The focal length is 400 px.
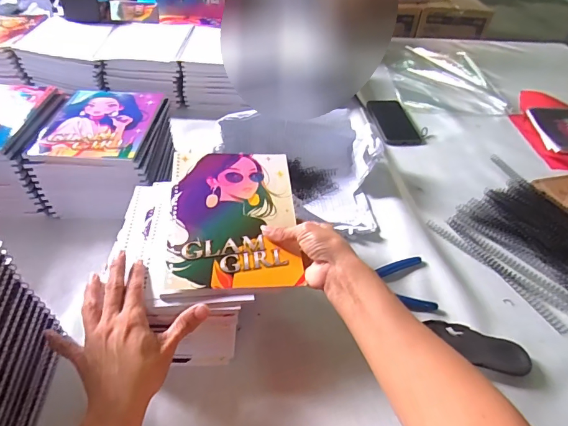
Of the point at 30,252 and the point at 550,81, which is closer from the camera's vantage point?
the point at 30,252

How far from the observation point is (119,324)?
36.2cm

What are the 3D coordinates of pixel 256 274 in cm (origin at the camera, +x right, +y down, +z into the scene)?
(-2.9, 6.6, 42.5)

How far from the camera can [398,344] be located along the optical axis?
33.8cm

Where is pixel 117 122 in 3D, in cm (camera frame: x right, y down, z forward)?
(-25.3, -13.8, 60.8)

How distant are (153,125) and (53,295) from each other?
10.96 inches

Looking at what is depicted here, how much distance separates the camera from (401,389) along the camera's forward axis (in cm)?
32.1

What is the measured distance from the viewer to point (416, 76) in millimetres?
1093

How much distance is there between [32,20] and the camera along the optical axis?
875mm

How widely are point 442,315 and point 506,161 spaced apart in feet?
1.38

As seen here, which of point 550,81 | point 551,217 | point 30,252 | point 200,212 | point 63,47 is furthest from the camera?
point 550,81

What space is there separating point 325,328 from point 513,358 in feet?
0.70

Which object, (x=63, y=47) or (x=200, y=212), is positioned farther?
(x=63, y=47)

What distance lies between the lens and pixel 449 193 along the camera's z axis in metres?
0.70

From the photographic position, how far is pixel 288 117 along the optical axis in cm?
71.4

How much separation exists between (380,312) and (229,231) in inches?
7.42

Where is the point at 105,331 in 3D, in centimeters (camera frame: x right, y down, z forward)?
(-16.0, 10.7, 35.9)

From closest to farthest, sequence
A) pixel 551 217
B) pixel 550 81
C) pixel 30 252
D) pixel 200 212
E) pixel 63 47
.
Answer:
pixel 200 212 < pixel 30 252 < pixel 551 217 < pixel 63 47 < pixel 550 81

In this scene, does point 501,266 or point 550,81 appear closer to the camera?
point 501,266

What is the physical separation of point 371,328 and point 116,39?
0.80 m

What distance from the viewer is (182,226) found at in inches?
17.57

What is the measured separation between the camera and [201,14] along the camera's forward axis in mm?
1135

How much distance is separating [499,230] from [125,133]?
0.59 metres
